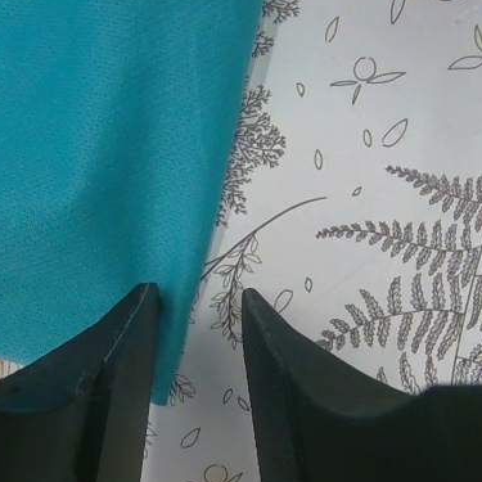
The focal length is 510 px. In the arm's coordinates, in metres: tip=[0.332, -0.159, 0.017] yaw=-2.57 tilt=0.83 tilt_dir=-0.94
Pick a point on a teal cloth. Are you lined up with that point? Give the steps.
Teal cloth: pixel (21, 90)
Spot straight below the gripper: (196, 295)
Gap right in the picture ≈ -0.050 m
Gap up in the picture ≈ 0.059 m
Picture right, in the arm's axes = (cos(yaw), sin(yaw)) = (cos(-2.57), sin(-2.57)) = (-0.841, -0.541)
Picture up, in the arm's axes = (-sin(yaw), cos(yaw)) = (0.541, -0.841)
Move = gap right × picture right + gap up × picture up = -0.050 × (-0.841, -0.541) + 0.059 × (0.541, -0.841) = (0.074, -0.023) m
New position = tip + move = (0.332, -0.159) + (0.074, -0.023) = (0.406, -0.182) m
Distance to move = √(0.074² + (-0.023)²) = 0.077 m
Lined up (within 0.02 m)? 0.077 ≥ 0.02, so no
